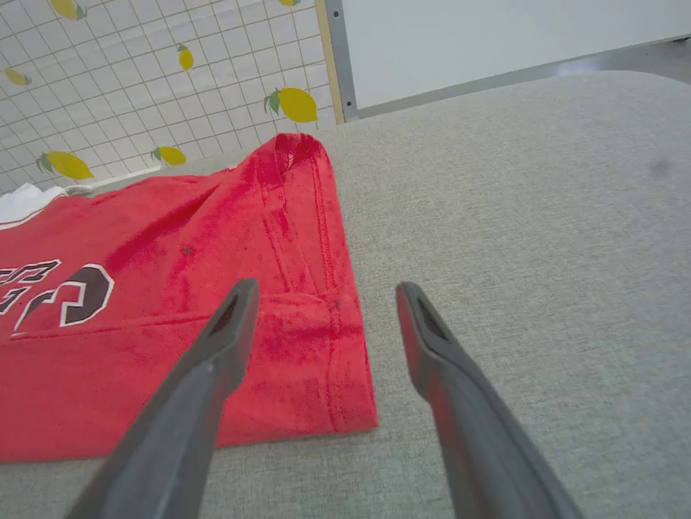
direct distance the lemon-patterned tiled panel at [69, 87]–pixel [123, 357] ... 33in
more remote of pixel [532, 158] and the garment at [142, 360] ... pixel [532, 158]
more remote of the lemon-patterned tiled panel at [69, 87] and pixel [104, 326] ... the lemon-patterned tiled panel at [69, 87]
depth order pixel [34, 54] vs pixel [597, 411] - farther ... pixel [34, 54]
